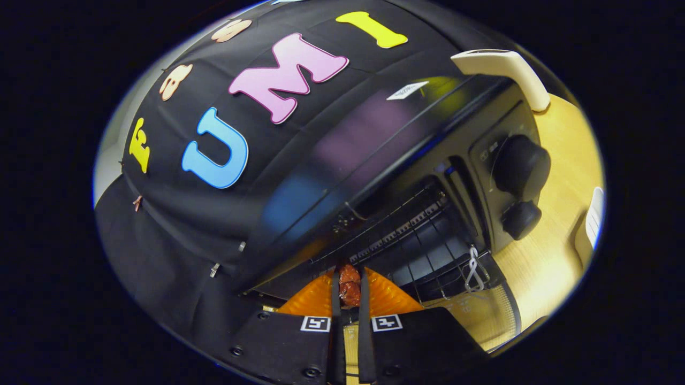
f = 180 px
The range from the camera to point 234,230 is seven hundred thirty-three millimetres.
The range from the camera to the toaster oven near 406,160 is sixty-eight millimetres.
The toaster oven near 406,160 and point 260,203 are seven hundred twenty-seven millimetres apart.
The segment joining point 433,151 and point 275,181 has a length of six hundred fifty millimetres.
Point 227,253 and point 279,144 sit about seven hundred eighty-six millimetres from each other.
